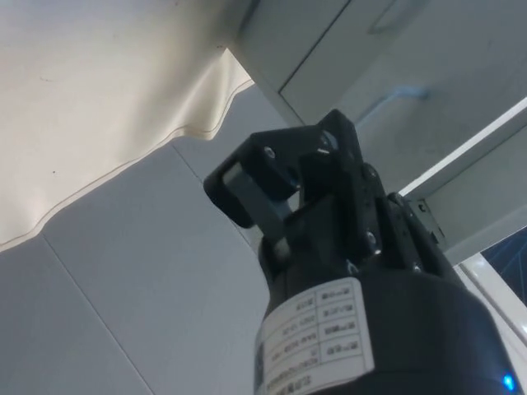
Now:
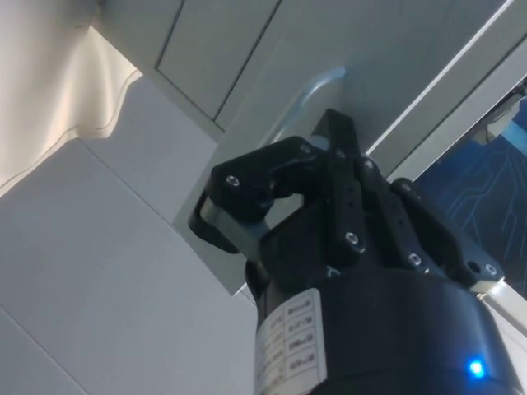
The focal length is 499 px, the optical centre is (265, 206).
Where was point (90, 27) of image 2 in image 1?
[227, 49]
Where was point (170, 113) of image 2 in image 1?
[246, 116]
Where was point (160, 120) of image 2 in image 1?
[236, 121]
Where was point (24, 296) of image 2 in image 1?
[85, 263]
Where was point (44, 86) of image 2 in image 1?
[175, 92]
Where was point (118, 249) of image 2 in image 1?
[177, 235]
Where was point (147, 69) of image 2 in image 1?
[270, 93]
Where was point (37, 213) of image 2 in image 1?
[109, 188]
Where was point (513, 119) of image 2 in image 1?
out of view
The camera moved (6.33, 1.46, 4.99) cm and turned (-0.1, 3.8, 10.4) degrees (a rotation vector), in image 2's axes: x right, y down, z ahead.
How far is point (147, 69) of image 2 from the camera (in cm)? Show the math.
Same point in image 1: (270, 93)
Lens distortion: small
Corrected for the turn = (270, 93) rotated by (0.1, -3.8, -10.4) degrees = (216, 96)
Disparity in x = 216 - 147 = 69 px
Pixels from centre = 216 - 265 = -49 px
Depth = (focal length · move right - pixels from centre · move ahead) / disparity = (499 · 6.33 - (-49) · 4.99) / 69 = (3158.67 - (-244.51)) / 69 = 3403.18 / 69 = 49.3 cm
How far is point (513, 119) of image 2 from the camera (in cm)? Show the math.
Same point in image 1: out of view, so can't triangulate
Depth by eye ≈ 316.5 cm
